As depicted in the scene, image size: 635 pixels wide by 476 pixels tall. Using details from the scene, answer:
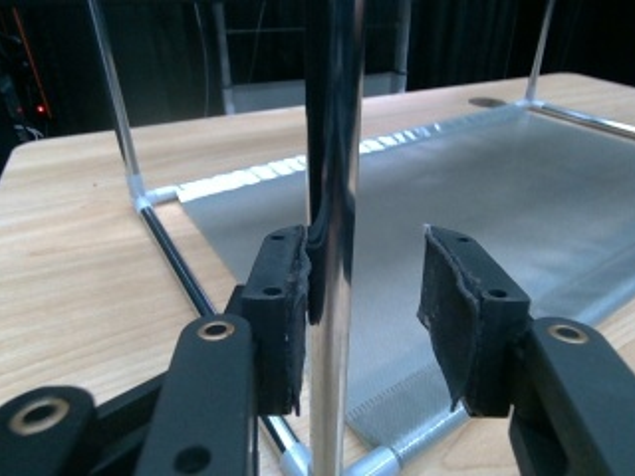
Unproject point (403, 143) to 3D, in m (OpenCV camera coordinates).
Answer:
(0.089, -0.097, 0.441)

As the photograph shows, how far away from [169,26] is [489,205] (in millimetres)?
1705

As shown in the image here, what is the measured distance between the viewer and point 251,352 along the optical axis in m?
0.067

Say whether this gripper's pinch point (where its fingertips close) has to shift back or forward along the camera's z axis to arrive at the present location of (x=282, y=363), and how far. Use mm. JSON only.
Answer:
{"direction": "back", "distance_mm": 37}

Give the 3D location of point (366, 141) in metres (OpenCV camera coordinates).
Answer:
(0.050, -0.099, 0.443)

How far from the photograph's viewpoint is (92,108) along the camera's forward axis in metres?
1.518

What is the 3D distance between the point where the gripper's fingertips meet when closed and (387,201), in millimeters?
229

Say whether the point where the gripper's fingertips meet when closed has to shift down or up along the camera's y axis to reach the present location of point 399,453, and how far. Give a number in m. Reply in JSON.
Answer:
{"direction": "down", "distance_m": 0.075}

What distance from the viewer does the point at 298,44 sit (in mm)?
1839

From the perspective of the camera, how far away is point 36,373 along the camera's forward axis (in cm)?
20.0

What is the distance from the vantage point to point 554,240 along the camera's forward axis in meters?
0.287

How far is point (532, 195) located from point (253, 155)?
0.822 feet

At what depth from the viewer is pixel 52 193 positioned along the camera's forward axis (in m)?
0.353

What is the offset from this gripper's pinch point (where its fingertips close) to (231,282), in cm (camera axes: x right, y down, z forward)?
(-6.2, 1.9, 14.1)

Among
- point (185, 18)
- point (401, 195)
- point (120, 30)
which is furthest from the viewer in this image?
point (185, 18)

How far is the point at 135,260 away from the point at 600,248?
11.84 inches

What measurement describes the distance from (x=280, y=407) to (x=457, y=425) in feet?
0.407

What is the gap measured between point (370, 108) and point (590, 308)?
384 millimetres

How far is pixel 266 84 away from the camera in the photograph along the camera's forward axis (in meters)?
1.756

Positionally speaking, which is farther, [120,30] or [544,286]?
[120,30]

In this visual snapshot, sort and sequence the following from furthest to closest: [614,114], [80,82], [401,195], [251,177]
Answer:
[80,82] > [614,114] > [251,177] > [401,195]

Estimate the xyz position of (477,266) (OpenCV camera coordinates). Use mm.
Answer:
(32, 6, 84)

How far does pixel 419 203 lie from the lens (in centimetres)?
33.3

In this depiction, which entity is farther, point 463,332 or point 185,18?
point 185,18

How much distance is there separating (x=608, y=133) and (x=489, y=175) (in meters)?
0.201

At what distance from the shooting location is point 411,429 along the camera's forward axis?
0.173m
